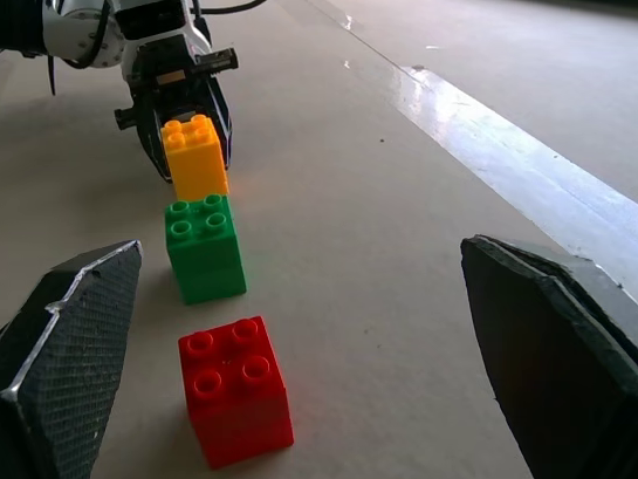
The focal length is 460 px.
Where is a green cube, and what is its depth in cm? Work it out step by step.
Position in the image: (201, 235)
Edges: (193, 203), (213, 299)
Apparent size = √((213 − 193)² + (299 − 203)²) = 98 px
Real size ≈ 4.7 cm
Distance = focal length × real size / apparent size = 460 × 4.7 / 98 = 22.1 cm
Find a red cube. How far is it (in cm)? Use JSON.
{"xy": [235, 389], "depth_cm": 14.3}
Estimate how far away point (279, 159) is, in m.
0.300
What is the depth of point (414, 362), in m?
0.181
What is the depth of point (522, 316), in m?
0.075
